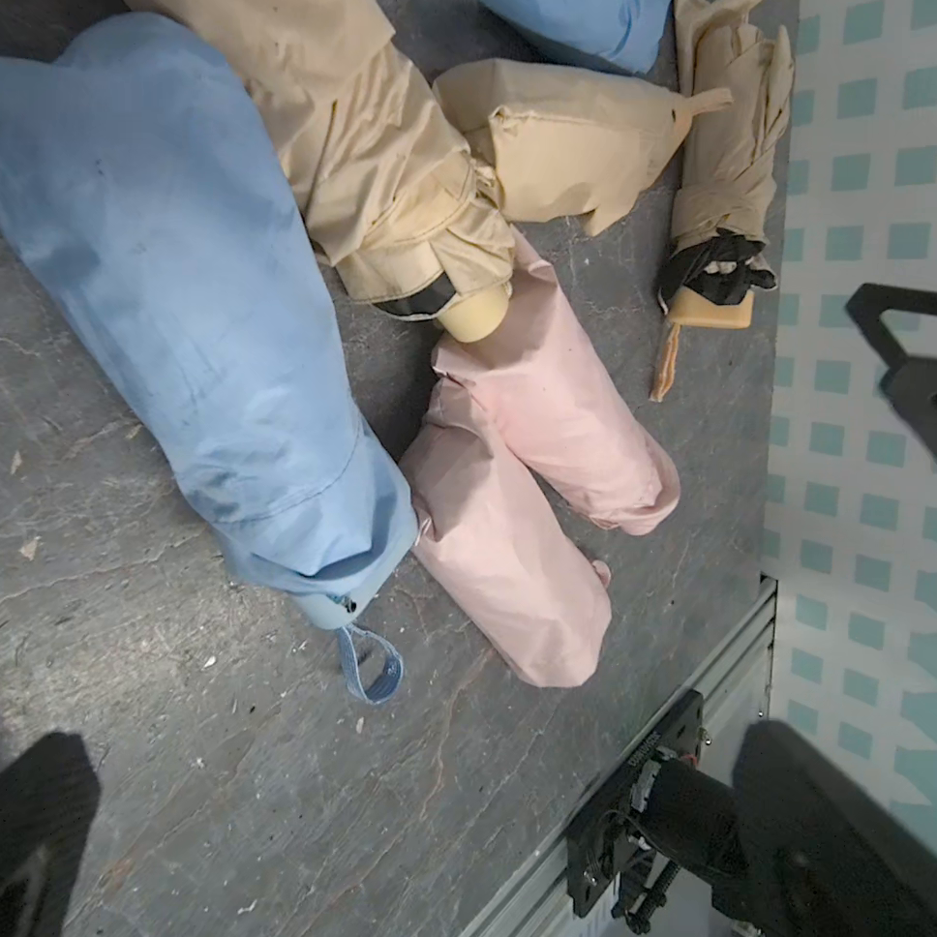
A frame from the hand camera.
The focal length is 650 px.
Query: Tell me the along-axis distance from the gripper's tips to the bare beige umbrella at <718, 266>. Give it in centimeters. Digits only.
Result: 35
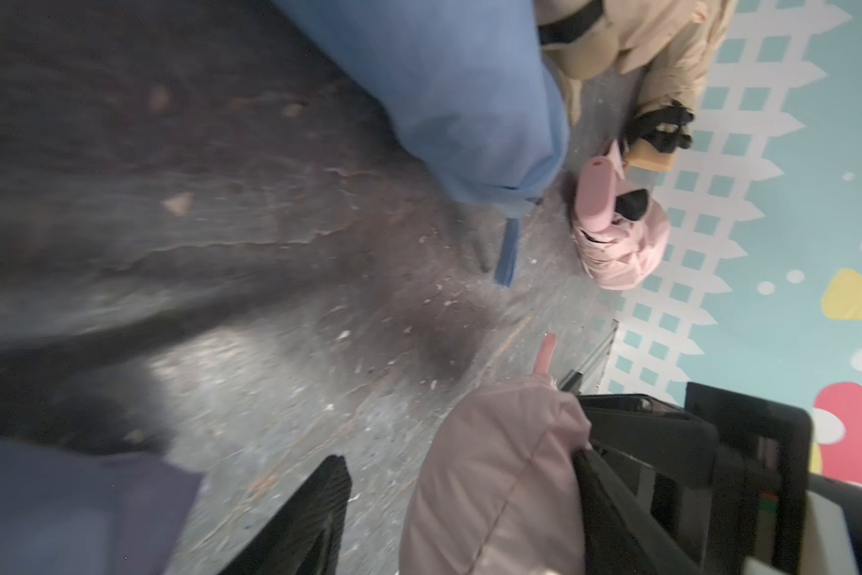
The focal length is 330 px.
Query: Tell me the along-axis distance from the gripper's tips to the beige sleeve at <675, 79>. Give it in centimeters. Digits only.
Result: 32
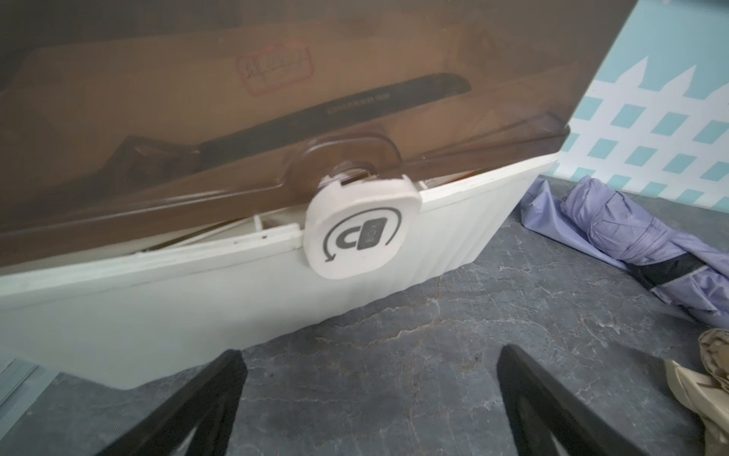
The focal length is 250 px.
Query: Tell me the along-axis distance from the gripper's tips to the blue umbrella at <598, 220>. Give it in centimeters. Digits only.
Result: 19
